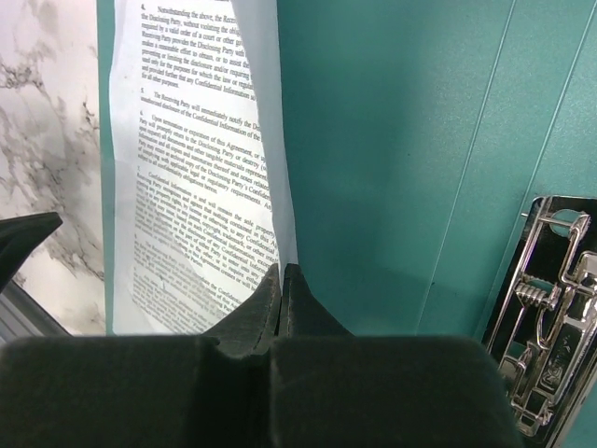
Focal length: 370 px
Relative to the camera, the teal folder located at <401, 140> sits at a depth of 13.8 centimetres.
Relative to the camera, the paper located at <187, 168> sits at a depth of 20.7 centimetres.
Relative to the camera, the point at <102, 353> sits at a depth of 3.3 centimetres.
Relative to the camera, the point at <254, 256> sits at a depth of 19.0 centimetres.
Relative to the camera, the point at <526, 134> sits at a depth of 11.5 centimetres.
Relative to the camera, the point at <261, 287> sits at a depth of 11.7 centimetres.
